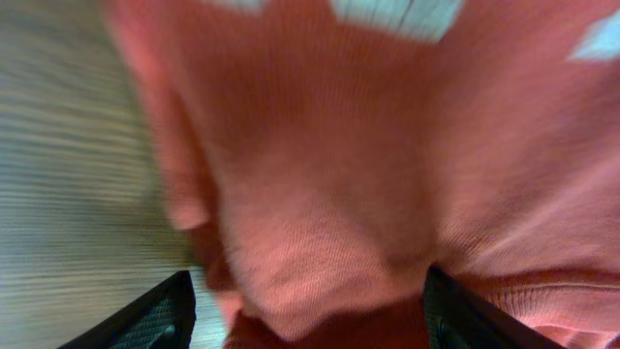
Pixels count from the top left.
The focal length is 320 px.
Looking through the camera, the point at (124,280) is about nine centimetres away.
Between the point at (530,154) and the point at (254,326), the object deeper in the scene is the point at (254,326).
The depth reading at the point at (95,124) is six centimetres.
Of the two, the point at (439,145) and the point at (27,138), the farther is the point at (439,145).
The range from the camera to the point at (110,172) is seven centimetres.
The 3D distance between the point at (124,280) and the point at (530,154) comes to twelve centimetres.
